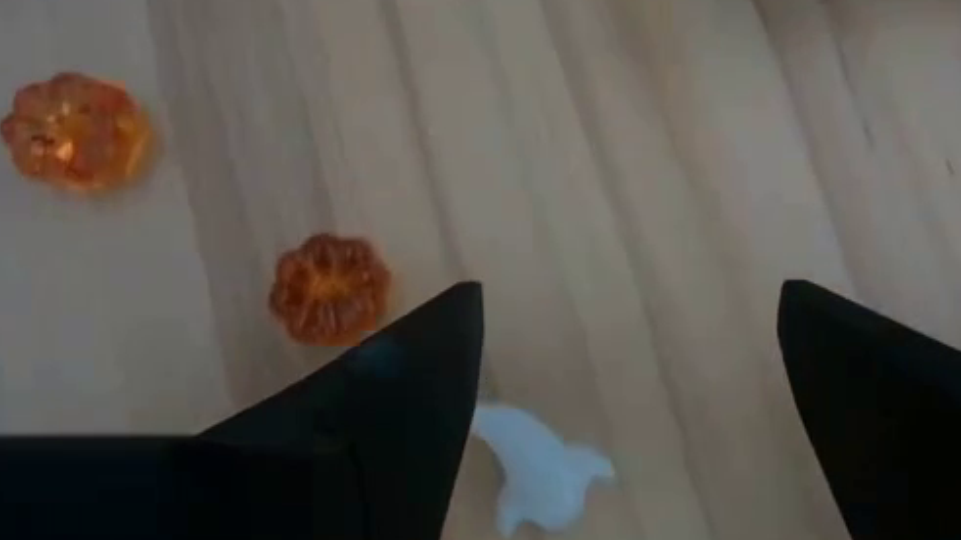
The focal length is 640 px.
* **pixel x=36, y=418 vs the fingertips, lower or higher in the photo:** Lower
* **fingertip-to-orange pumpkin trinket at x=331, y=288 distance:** 6.2 centimetres
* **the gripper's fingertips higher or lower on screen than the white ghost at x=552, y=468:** Higher
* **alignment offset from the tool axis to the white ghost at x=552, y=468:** Left: 1.4 centimetres; down: 4.8 centimetres
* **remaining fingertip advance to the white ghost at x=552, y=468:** 1.4 centimetres
